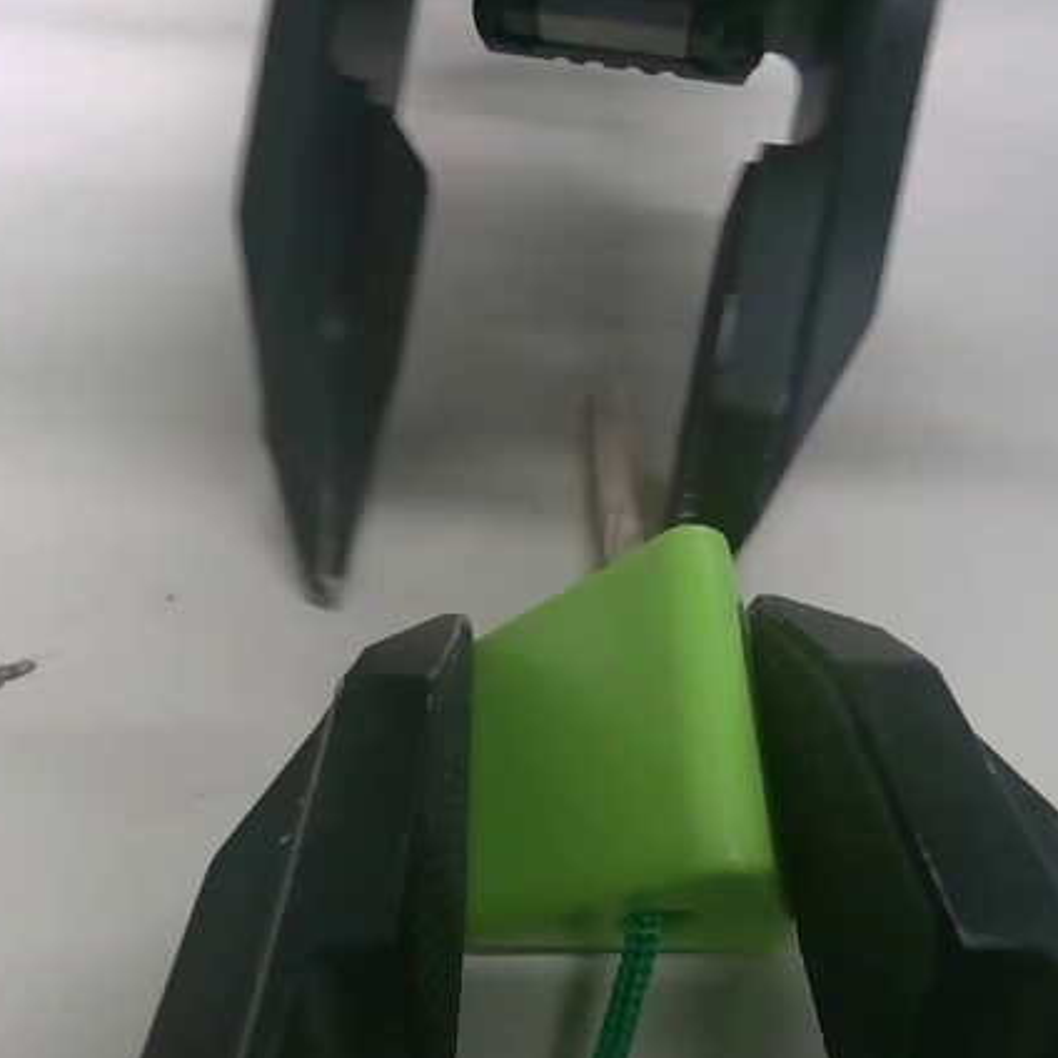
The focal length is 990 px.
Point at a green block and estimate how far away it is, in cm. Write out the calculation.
Position in the image: (615, 772)
Edge pixels: (628, 555), (628, 912)
Span in the image = 912 - 555 = 357 px
True span ≈ 3.2 cm
Depth = focal length × true span / span in the image = 990 × 3.2 / 357 = 8.9 cm
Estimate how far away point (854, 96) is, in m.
0.10
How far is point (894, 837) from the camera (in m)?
0.06
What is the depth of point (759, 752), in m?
0.08
